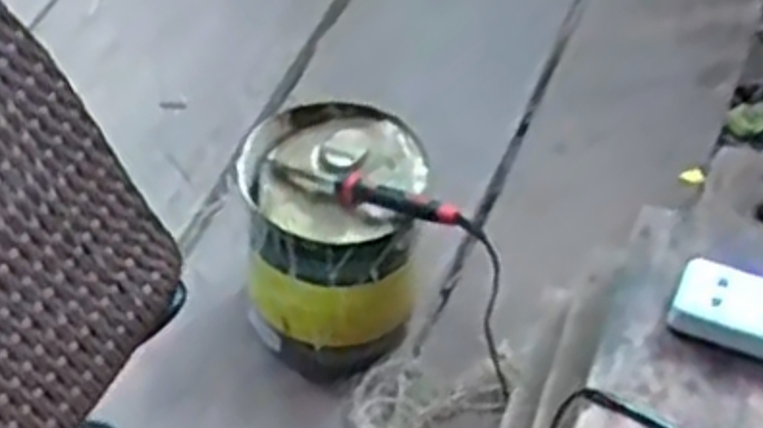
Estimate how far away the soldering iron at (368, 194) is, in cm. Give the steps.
Opposite edges: (271, 174), (458, 209)
True size across the line of sight ≈ 16.3 cm
Apparent size = √((458 - 271)² + (209 - 174)²) = 190 px
Focal length ≈ 1180 px
Depth = focal length × true size / apparent size = 1180 × 16.3 / 190 = 101.2 cm
